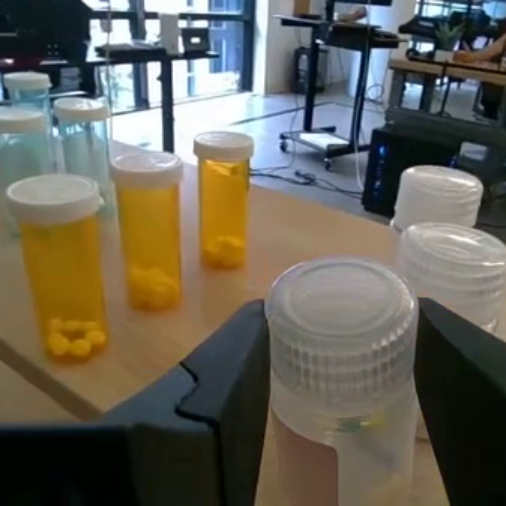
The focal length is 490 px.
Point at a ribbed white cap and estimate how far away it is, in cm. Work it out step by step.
Pixel: (222, 146)
Endpoints: (194, 146), (253, 146)
Size in the image = 253 - 194 = 59 px
Physical size ≈ 2.5 cm
Distance = focal length * physical size / size in the image = 490 * 2.5 / 59 = 20.8 cm
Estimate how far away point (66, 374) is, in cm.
16.4
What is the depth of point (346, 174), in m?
3.43
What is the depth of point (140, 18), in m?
4.00
